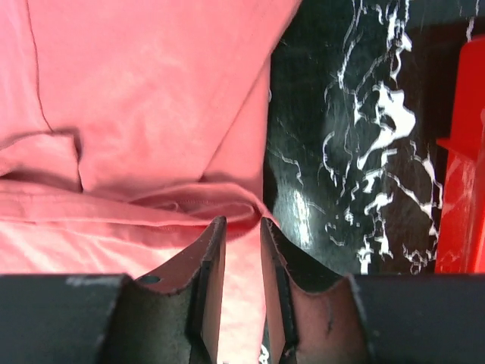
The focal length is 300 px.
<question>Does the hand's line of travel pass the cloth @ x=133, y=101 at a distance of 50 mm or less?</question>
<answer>no</answer>
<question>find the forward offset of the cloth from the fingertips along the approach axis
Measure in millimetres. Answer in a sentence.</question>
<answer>Counting only the direction the gripper points, the cloth is ahead of the jaw tips by 97 mm.</answer>
